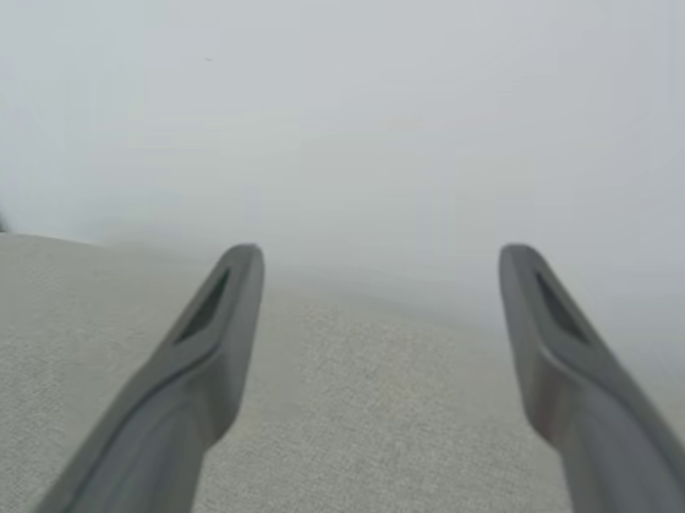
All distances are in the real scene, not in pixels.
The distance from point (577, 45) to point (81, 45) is 61.0 cm.
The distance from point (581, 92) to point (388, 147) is 19.9 cm.
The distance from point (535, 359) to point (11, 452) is 39.3 cm.
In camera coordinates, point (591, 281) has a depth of 57.5 cm.
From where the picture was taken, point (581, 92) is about 49.7 cm away.
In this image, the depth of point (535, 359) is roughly 8.3 cm.
